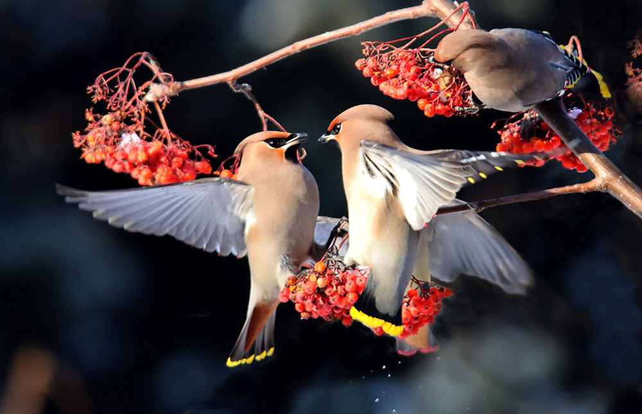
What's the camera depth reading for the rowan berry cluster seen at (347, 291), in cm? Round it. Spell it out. sixty-six centimetres
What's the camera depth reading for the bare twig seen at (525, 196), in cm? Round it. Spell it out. sixty-five centimetres
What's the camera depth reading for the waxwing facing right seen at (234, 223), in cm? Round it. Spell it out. seventy-seven centimetres
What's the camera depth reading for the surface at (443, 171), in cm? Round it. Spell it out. sixty-three centimetres
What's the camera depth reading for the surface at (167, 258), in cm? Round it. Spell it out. eighty-six centimetres
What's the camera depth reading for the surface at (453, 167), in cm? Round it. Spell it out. sixty-two centimetres
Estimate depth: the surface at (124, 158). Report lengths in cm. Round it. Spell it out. seventy-one centimetres
